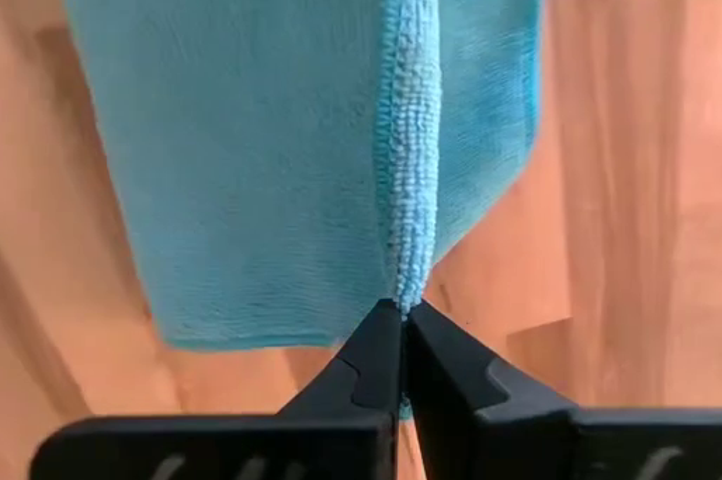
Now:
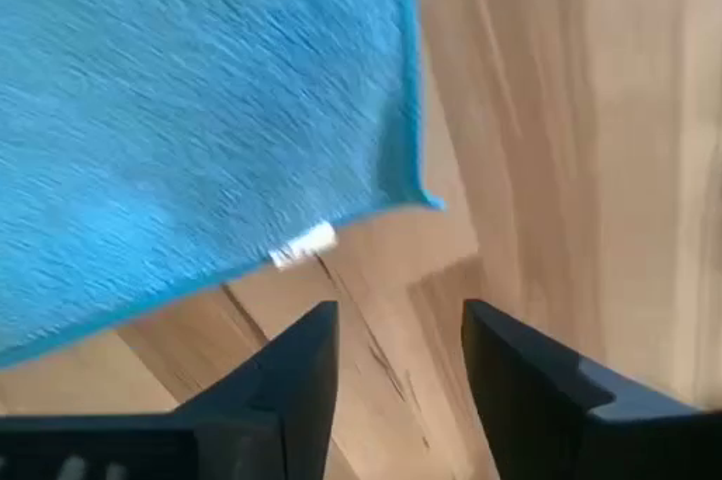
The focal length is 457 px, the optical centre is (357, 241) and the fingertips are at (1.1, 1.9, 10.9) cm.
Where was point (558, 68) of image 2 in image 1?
[653, 179]
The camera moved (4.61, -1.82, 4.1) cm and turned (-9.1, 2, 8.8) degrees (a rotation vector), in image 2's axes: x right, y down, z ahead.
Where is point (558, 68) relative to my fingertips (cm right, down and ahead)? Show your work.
Match in image 1: (653, 179)
Lens distortion: small
Without the rotation = (653, 179) rotated by (9.1, -2, -8.8) degrees = (624, 60)
Disparity in x = 624 − 558 = 66 px
Pixels from centre = 624 − 357 = 267 px
Depth = (focal length × move right − pixels from centre × move ahead) / disparity = (457 × 4.61 − 267 × 4.1) / 66 = (2106.77 − 1094.7) / 66 = 1012.07 / 66 = 15.3 cm
Right of the camera = (x − centre x) × depth / focal length = (558 − 357) × 15.3 / 457 = 6.7 cm
Down from the camera = (y − centre y) × depth / focal length = (68 − 241) × 15.3 / 457 = -5.8 cm
From the fingertips = (right, down, depth) − fingertips = (6.7, -5.8, 15.3) − (1.1, 1.9, 10.9) = (5.6, -7.7, 4.4) cm
Between the fingers? no
